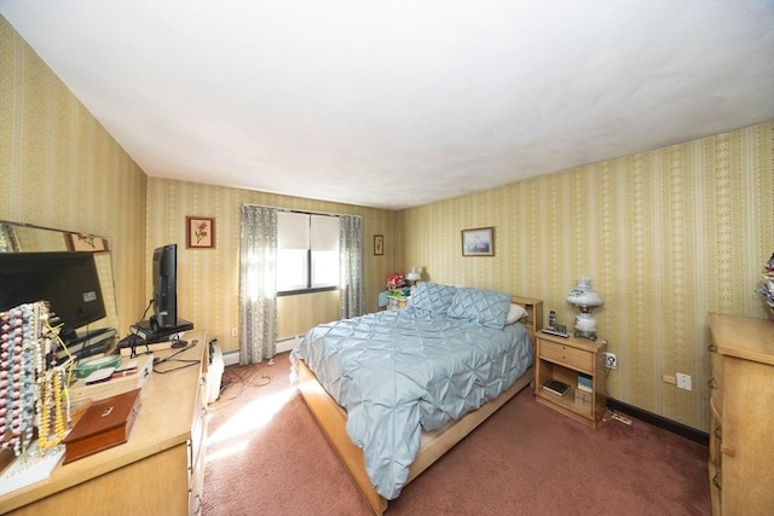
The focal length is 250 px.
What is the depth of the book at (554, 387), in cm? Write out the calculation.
Edge pixels: (544, 382), (567, 391)
Physical size: about 24.4 cm
Size in the image = sqrt((567 - 544)^2 + (391 - 382)^2) = 25 px
Distance = focal length * physical size / size in the image = 250 * 24.4 / 25 = 244.0 cm
